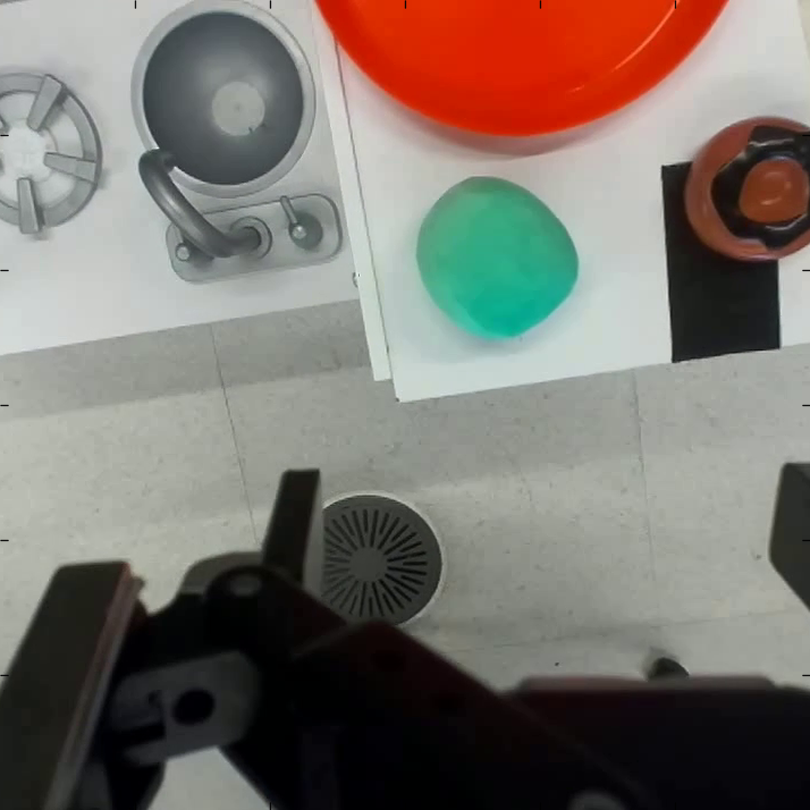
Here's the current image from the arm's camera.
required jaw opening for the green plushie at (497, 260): 6.5 cm.
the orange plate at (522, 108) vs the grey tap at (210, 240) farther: The grey tap.
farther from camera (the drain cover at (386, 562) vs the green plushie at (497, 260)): The drain cover.
